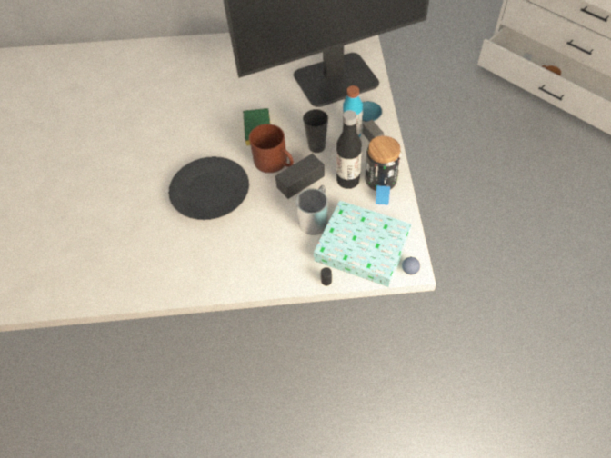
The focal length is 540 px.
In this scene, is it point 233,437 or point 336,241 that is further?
point 233,437

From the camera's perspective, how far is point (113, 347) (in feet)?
6.24

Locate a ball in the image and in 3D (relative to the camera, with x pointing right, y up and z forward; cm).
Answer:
(411,265), at (23.7, -8.2, 120.8)

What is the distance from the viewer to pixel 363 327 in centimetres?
189.3

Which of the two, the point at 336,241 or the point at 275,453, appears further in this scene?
the point at 275,453

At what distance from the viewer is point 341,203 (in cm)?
130.9

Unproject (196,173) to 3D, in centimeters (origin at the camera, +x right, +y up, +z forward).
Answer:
(-28.1, 14.5, 142.8)

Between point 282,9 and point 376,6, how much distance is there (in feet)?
0.91

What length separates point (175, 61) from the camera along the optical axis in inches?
66.37

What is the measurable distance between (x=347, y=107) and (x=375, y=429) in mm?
1000

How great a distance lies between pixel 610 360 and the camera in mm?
1780

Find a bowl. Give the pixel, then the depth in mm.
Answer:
[371,111], 1528 mm

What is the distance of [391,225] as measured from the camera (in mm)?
1266

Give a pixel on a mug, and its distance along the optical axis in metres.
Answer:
(313, 204), 1.328 metres

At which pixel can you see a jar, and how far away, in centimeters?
(382, 163), 128.4 centimeters

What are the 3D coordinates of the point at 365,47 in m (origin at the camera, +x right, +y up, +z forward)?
(0.186, 0.565, 1.687)

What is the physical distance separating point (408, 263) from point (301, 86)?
2.185 feet

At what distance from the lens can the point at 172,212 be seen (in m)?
1.37

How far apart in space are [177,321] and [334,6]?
1173mm

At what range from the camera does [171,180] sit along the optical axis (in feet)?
4.62

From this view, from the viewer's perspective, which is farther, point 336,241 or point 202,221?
point 202,221
